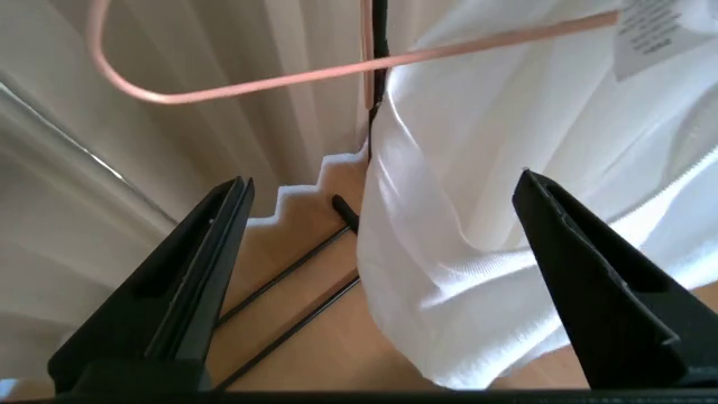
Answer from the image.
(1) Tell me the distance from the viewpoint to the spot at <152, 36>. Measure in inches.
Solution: 22.0in
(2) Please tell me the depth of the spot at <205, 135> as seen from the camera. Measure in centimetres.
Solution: 79.0cm
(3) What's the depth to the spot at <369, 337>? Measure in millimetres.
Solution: 1090mm
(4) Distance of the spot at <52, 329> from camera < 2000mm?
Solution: yes
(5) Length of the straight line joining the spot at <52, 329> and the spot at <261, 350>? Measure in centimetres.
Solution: 53.7cm
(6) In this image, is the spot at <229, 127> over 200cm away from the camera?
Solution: no
